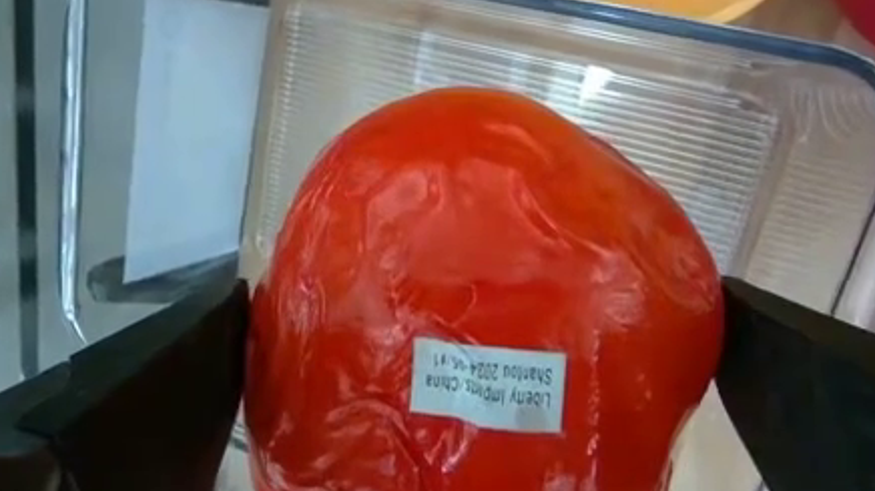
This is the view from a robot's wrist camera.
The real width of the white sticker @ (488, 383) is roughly 10 mm.
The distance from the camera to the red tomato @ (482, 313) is 82 mm.
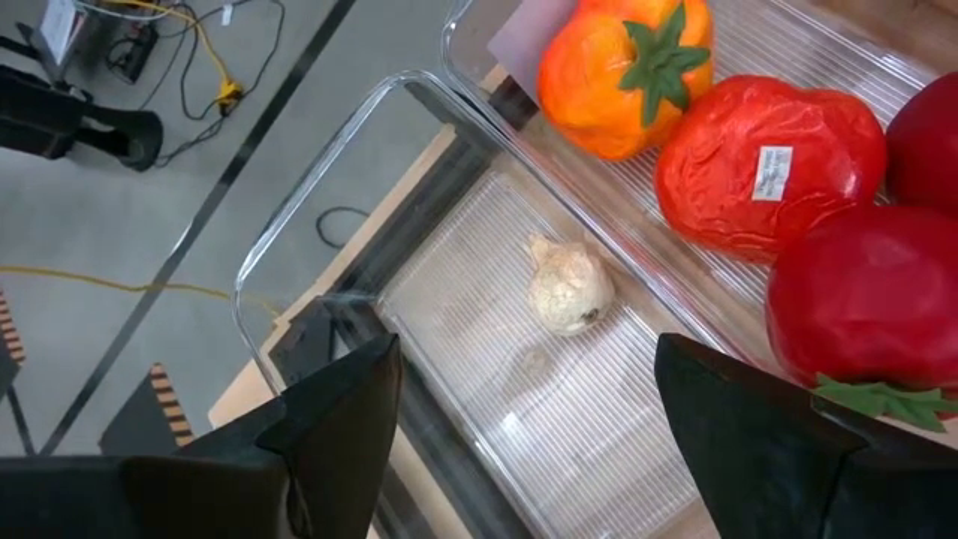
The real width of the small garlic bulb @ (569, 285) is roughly 40 mm.
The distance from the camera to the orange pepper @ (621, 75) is 202 mm.
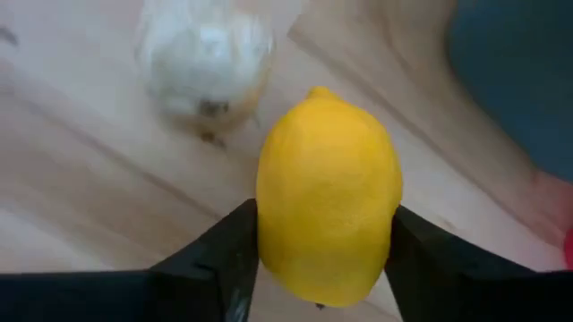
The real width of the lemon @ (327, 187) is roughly 43 mm.
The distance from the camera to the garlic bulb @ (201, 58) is 80 mm.
